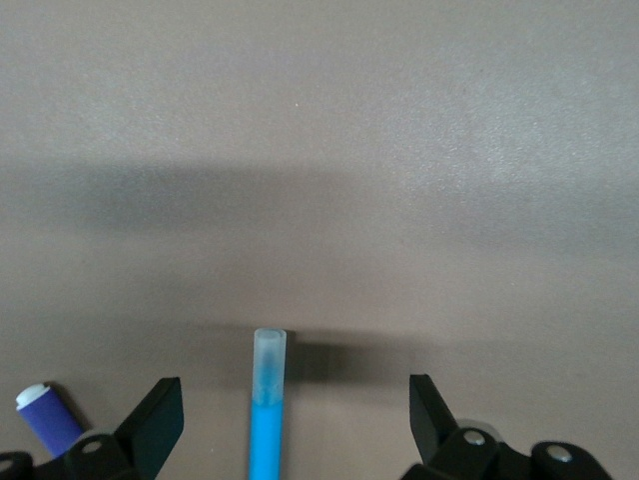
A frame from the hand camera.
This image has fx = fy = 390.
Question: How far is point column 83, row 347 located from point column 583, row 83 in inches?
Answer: 11

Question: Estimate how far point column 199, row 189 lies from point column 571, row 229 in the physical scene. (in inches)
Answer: 7

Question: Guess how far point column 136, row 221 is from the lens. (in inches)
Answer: 7

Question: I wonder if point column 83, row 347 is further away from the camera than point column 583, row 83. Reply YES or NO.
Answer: YES

